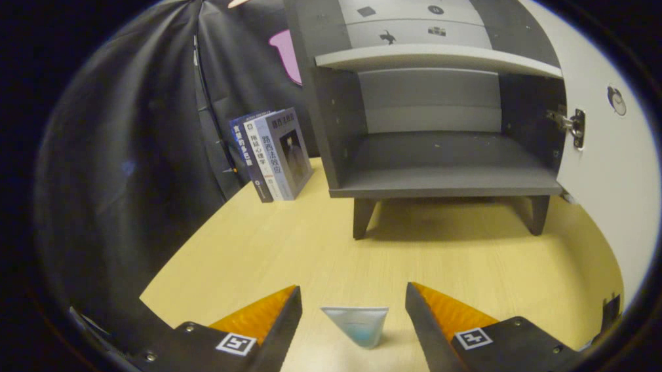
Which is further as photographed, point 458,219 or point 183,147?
point 183,147

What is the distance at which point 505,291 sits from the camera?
0.183 m

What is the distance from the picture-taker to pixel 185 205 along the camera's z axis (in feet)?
2.336

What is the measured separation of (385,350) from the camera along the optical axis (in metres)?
0.169

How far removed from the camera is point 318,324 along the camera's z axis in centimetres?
22.6

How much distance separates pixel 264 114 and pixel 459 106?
0.503 metres

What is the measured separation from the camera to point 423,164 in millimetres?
317

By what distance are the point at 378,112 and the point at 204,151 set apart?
0.689m

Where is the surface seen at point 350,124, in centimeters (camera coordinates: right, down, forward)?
(3.5, -13.1, 38.3)

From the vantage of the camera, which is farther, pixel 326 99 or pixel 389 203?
pixel 389 203

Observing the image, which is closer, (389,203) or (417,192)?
(417,192)

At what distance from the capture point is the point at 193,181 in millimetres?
742

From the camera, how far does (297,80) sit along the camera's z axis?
653mm

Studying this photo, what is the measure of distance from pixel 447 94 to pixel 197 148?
0.870 meters

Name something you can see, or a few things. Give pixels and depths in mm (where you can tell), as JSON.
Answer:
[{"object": "round fitting", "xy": [615, 99]}, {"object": "black cloth wall", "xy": [145, 126]}, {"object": "bench", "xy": [485, 270], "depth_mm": 231}, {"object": "lighter shelf", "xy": [433, 59]}, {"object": "metal hinge", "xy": [569, 124]}]

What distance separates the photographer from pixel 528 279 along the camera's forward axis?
18.1 centimetres

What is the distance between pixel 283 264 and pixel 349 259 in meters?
0.120

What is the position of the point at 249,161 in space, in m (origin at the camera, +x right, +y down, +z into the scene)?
(-0.209, -0.075, 0.521)
